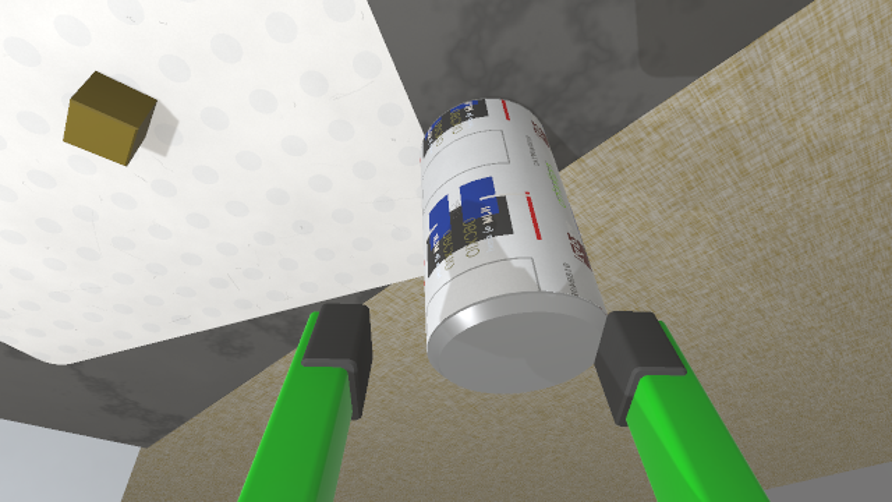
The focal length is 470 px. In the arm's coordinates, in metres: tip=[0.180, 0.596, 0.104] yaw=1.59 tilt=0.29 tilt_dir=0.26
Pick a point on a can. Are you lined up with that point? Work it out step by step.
Can: at (502, 255)
Going straight down, the gripper lands at: (445, 29)
Error right in the picture ≈ 0.013 m
Error up in the picture ≈ -0.030 m
Picture right, in the arm's axes = (cos(yaw), sin(yaw)) = (cos(1.59), sin(1.59)) = (-0.019, 1.000)
Picture up, in the arm's axes = (-sin(yaw), cos(yaw)) = (-1.000, -0.019)
Move = error right × picture right + error up × picture up = 0.013 × (-0.019, 1.000) + (-0.030) × (-1.000, -0.019) = (0.030, 0.014) m
Goal = tip + move = (0.180, 0.596) + (0.030, 0.014) = (0.210, 0.610) m
Distance to move = √(0.030² + 0.014²) = 0.033 m
Lined up (within 0.02 m)? 0.033 ≥ 0.02, so no
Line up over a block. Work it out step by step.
Block: at (109, 119)
Going straight down, the gripper lands at: (445, 29)
Error right in the picture ≈ -0.142 m
Error up in the picture ≈ -0.026 m
Picture right, in the arm's axes = (cos(yaw), sin(yaw)) = (cos(1.59), sin(1.59)) = (-0.019, 1.000)
Picture up, in the arm's axes = (-sin(yaw), cos(yaw)) = (-1.000, -0.019)
Move = error right × picture right + error up × picture up = -0.142 × (-0.019, 1.000) + (-0.026) × (-1.000, -0.019) = (0.029, -0.142) m
Goal = tip + move = (0.180, 0.596) + (0.029, -0.142) = (0.209, 0.454) m
Distance to move = √(0.029² + (-0.142)²) = 0.145 m
Lined up before the move (within 0.02 m)? 0.145 ≥ 0.02, so no
